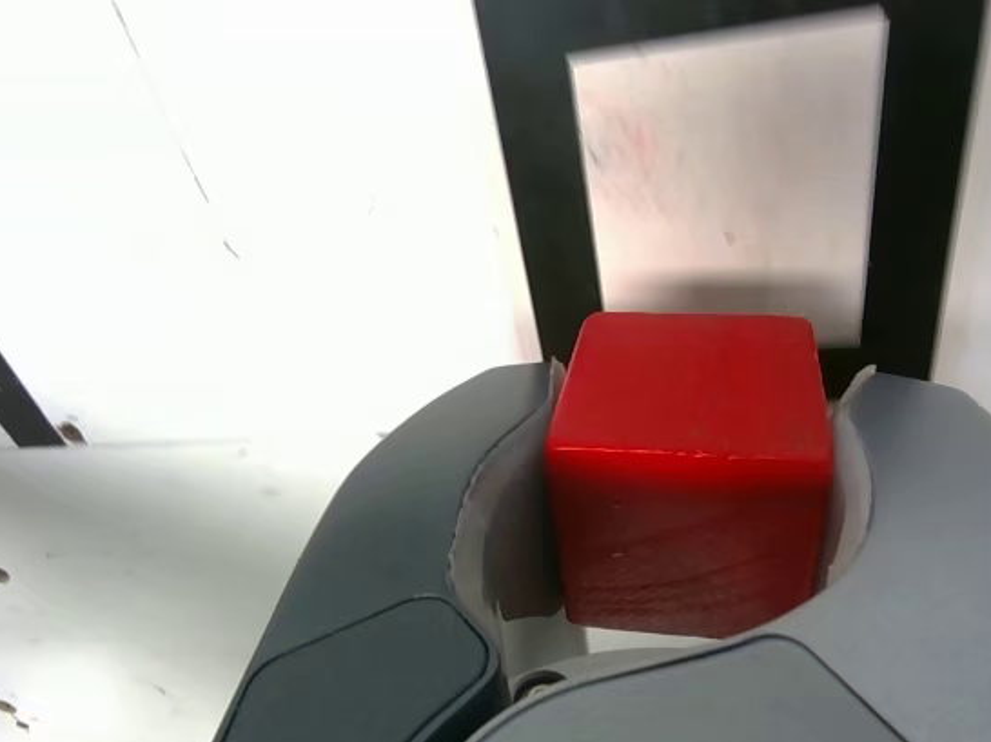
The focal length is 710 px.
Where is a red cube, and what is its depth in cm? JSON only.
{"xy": [690, 458], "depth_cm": 9.7}
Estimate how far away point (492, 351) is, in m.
0.19
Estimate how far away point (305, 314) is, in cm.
19.2
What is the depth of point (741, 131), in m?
0.15
